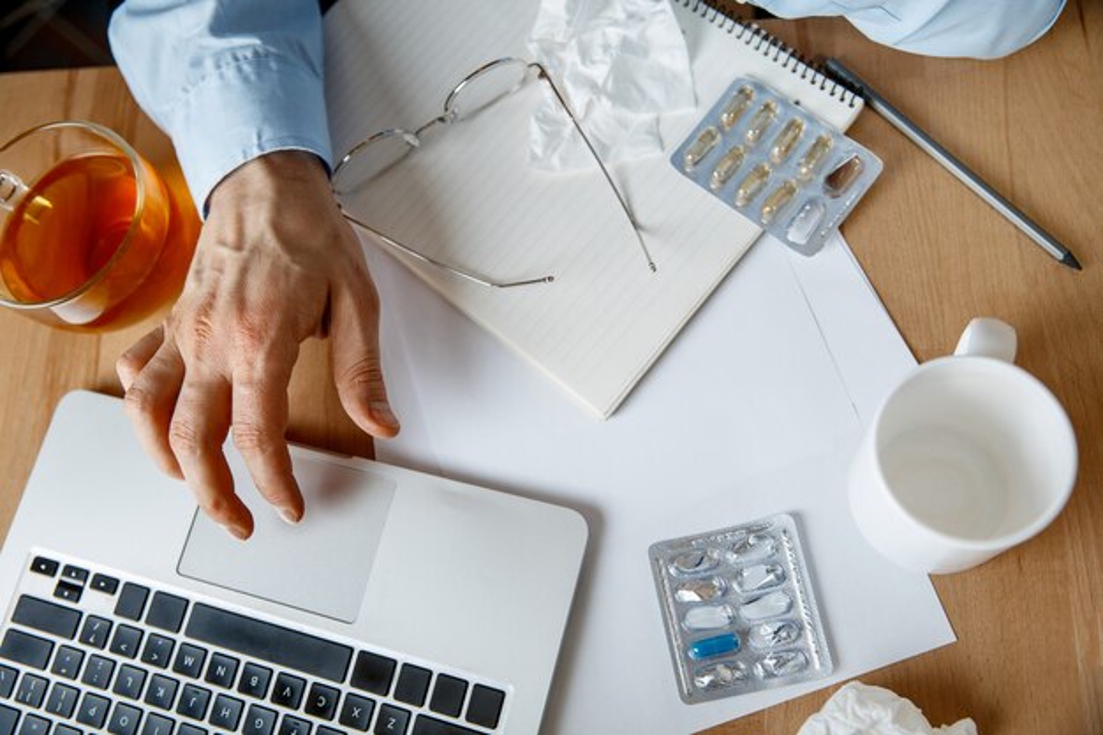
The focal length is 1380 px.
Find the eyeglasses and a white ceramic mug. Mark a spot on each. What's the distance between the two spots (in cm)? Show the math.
Eyeglasses: pixel (457, 110), depth: about 77.4 cm
White ceramic mug: pixel (962, 459), depth: about 66.9 cm
Gap in the image plane: about 31.5 cm
Depth gap = 77.4 - 66.9 = 10.5 cm
Straight-line distance = sqrt(gap in the image plane^2 + depth gap^2) = sqrt(31.5^2 + 10.5^2) = 33.2 cm
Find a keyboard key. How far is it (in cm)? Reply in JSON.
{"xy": [270, 642], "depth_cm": 69.3}
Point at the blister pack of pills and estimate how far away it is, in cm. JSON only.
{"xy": [777, 164], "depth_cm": 74.0}
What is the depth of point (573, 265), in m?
0.74
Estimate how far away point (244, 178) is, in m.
0.75
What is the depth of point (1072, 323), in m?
0.71
